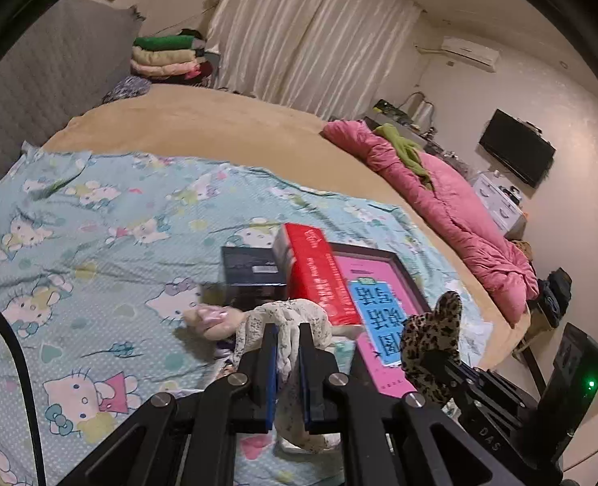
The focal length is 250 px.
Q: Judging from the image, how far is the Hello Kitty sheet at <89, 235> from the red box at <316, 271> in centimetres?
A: 35.3
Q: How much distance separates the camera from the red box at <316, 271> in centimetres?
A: 30.5
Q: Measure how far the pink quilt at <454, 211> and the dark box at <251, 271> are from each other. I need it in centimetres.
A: 96.9
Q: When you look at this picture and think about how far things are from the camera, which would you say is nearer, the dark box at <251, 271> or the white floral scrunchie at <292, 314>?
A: white floral scrunchie
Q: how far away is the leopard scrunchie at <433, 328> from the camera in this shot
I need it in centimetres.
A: 17.5
